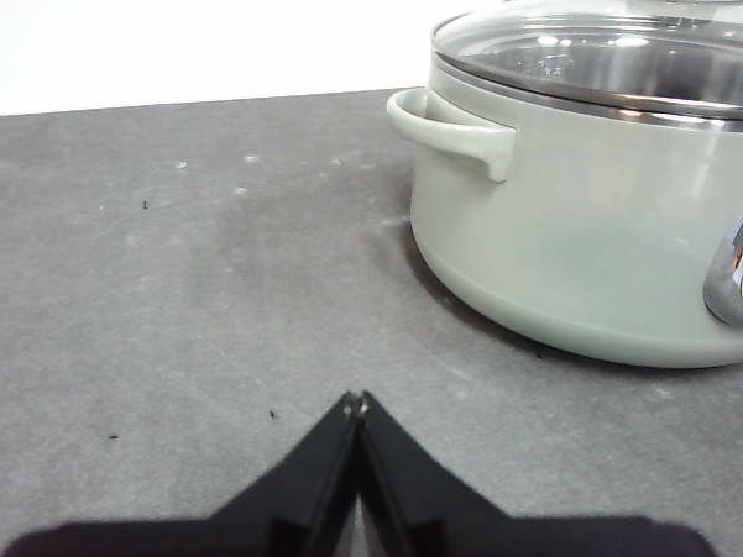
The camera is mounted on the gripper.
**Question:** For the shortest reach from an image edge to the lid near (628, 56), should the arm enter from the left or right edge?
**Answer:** right

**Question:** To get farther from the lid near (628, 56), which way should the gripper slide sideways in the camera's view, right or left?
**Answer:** left

